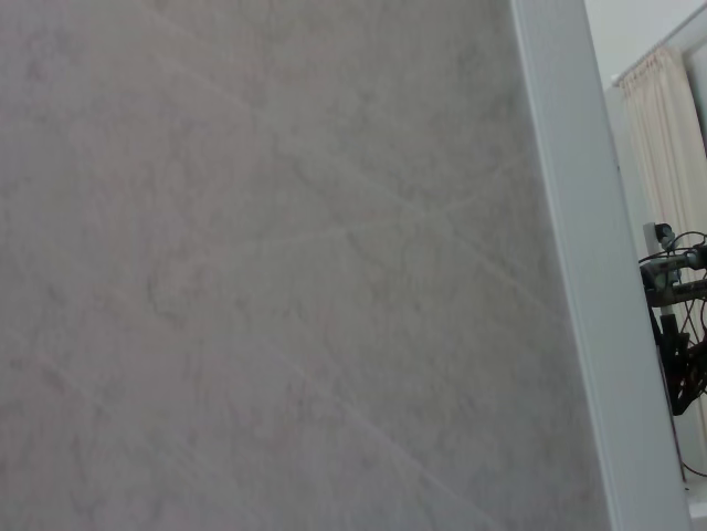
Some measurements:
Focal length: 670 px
- how far away is pixel 298,412 from the camera in this shot
[centimetres] No need to be exact. Reply in plain English.
- Seen from the camera, pixel 298,412 lies at a depth of 47cm.
- How much more distant from the viewpoint is pixel 689,267 than pixel 525,440 (centimetres)? No need to be exact. Reply in plain English.
- The range offset of pixel 689,267 beyond pixel 525,440 is 101cm.
- If I'm looking through this camera, how far away is pixel 259,277 (centimetres)? No need to be exact. Reply in plain English.
- From where the picture was taken, pixel 259,277 is about 49cm away.
